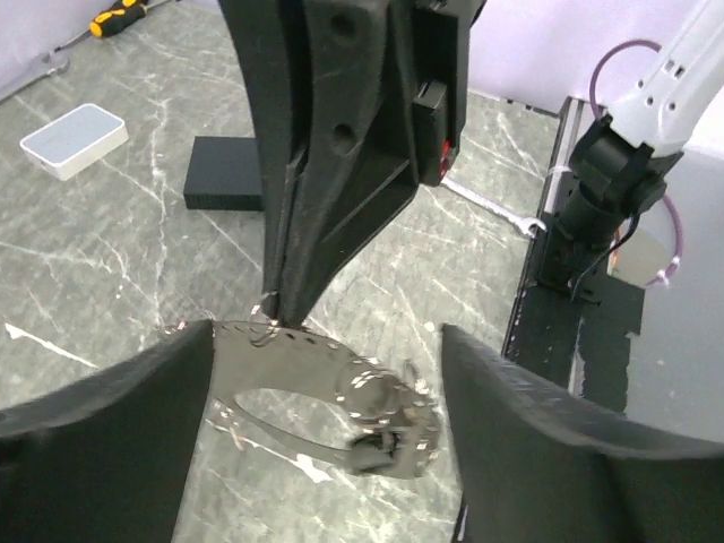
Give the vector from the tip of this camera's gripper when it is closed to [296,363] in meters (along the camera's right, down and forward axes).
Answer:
(-0.013, 0.016, 0.032)

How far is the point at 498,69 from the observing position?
0.767 m

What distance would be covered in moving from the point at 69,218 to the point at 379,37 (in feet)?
1.660

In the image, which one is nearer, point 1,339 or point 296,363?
point 296,363

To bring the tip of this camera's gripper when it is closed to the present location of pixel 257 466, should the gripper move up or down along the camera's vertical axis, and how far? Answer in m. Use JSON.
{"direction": "down", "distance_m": 0.138}

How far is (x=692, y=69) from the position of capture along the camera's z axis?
1.323 feet

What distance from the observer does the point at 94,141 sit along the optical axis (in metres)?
0.563

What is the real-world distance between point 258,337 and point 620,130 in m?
0.419

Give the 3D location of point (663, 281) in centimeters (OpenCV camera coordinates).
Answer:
(33.5, 1.1, 55.0)

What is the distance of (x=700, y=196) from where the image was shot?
2.137 ft

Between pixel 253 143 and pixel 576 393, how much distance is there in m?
0.440

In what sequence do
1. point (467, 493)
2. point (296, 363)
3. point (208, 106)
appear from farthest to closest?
point (208, 106), point (296, 363), point (467, 493)

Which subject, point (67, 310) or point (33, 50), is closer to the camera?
point (67, 310)

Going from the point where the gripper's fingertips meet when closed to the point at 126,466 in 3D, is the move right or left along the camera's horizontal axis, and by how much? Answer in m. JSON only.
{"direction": "left", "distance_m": 0.033}

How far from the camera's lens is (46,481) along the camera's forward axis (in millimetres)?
65

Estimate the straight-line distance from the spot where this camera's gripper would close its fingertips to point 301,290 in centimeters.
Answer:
3.5

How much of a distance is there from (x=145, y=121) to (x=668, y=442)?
0.680 meters

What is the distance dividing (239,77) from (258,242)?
31.6 centimetres

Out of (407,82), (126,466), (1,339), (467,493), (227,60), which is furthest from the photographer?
(227,60)

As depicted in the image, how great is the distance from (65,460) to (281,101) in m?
0.115

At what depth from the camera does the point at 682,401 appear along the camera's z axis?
0.464 metres

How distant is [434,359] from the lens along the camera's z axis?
0.464m

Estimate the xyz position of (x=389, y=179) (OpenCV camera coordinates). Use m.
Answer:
(0.010, -0.035, 0.186)

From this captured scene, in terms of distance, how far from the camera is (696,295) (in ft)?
1.786

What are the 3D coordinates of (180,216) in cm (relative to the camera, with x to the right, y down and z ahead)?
(-20.1, -6.1, 53.4)

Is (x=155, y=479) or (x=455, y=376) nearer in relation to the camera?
(x=155, y=479)

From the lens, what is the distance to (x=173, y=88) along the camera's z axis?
2.204 feet
